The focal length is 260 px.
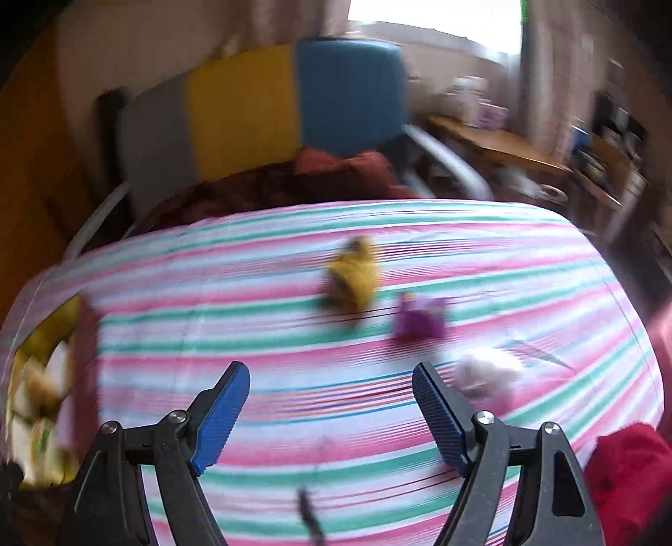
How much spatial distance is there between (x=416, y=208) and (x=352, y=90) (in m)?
0.589

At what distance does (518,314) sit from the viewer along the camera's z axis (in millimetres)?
252

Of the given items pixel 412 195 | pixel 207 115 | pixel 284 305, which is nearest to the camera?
pixel 284 305

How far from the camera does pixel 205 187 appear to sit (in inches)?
22.34

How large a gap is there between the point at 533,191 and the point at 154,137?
1.427 meters

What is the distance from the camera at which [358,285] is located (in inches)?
10.04

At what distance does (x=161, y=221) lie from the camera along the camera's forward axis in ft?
1.811

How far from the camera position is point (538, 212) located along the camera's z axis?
1.320 ft

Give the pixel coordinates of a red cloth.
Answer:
[630, 475]

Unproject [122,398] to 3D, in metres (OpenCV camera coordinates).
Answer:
(-0.232, 0.117, 0.201)

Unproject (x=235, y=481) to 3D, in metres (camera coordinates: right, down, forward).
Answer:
(-0.077, 0.153, 0.160)

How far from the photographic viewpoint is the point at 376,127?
28.79 inches

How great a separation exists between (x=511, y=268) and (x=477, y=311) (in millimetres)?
114

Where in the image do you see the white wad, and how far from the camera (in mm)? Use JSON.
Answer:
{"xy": [483, 374], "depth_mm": 182}

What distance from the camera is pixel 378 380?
0.724ft

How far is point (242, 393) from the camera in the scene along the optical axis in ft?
0.335

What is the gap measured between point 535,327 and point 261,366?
314 mm

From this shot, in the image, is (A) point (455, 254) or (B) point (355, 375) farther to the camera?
(A) point (455, 254)

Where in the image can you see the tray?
[72, 309]

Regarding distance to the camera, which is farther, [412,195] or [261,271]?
[412,195]
